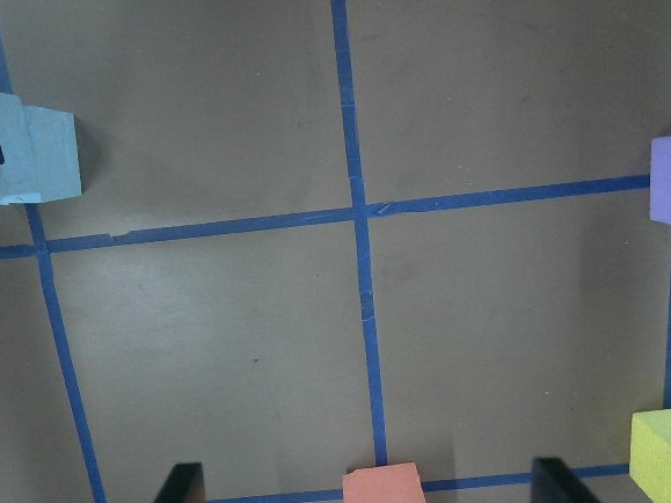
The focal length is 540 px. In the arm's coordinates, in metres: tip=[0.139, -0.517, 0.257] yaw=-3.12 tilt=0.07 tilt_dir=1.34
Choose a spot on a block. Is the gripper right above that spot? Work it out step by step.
Block: pixel (383, 497)
Where the gripper would land: (346, 292)
Offset right in the image ~ 0.024 m
Offset up in the image ~ -0.153 m
Image right, in the arm's axes = (cos(yaw), sin(yaw)) = (cos(-3.12), sin(-3.12)) = (-1.000, -0.022)
Image up, in the arm's axes = (-sin(yaw), cos(yaw)) = (0.022, -1.000)
Move = offset right * image right + offset up * image up = 0.024 * (-1.000, -0.022) + (-0.153) * (0.022, -1.000) = (-0.027, 0.152) m
New position = tip + move = (0.139, -0.517) + (-0.027, 0.152) = (0.112, -0.365) m
Length of the move = sqrt((-0.027)**2 + 0.152**2) = 0.154 m
Lined up (within 0.02 m)? 0.154 >= 0.02, so no
